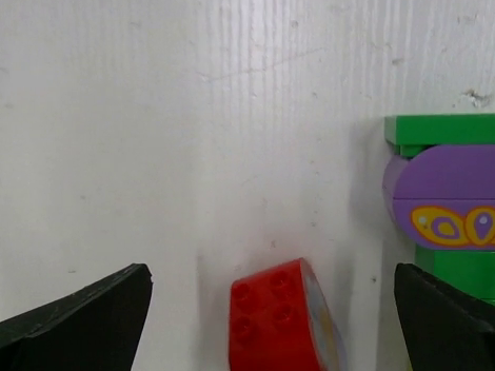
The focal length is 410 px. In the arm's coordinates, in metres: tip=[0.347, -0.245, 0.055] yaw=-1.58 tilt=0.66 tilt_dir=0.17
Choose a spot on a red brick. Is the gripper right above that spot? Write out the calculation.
Red brick: pixel (277, 338)
Going straight down, the gripper lands at: (285, 242)
Error right in the image ≈ 0.004 m
Error up in the image ≈ -0.020 m
Image right, in the arm's axes = (cos(yaw), sin(yaw)) = (cos(-1.58), sin(-1.58)) = (-0.009, -1.000)
Image up, in the arm's axes = (-sin(yaw), cos(yaw)) = (1.000, -0.009)
Move = error right * image right + error up * image up = 0.004 * (-0.009, -1.000) + (-0.020) * (1.000, -0.009) = (-0.020, -0.004) m
Target = tip + move = (0.347, -0.245) + (-0.020, -0.004) = (0.327, -0.249) m
Distance to move = sqrt((-0.020)^2 + (-0.004)^2) = 0.02040 m
Lined up (within 0.02 m)? 0.02040 >= 0.02, so no
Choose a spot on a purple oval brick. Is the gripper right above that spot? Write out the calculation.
Purple oval brick: pixel (482, 196)
Going straight down, the gripper lands at: (285, 242)
Error right in the image ≈ 0.074 m
Error up in the image ≈ 0.027 m
Image right, in the arm's axes = (cos(yaw), sin(yaw)) = (cos(-1.58), sin(-1.58)) = (-0.009, -1.000)
Image up, in the arm's axes = (-sin(yaw), cos(yaw)) = (1.000, -0.009)
Move = error right * image right + error up * image up = 0.074 * (-0.009, -1.000) + 0.027 * (1.000, -0.009) = (0.026, -0.074) m
Target = tip + move = (0.347, -0.245) + (0.026, -0.074) = (0.373, -0.319) m
Distance to move = sqrt(0.026^2 + (-0.074)^2) = 0.078 m
Lined up (within 0.02 m)? 0.078 >= 0.02, so no
